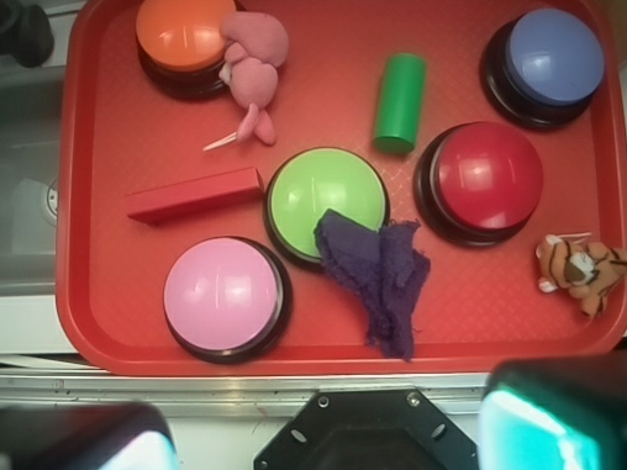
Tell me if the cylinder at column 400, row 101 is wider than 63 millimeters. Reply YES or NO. NO
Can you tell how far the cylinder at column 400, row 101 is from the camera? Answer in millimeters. 271 millimeters
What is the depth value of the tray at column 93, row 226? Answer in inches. 11.4 inches
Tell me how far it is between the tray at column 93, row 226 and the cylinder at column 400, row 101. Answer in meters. 0.235 meters
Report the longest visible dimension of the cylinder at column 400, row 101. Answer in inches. 2.6 inches
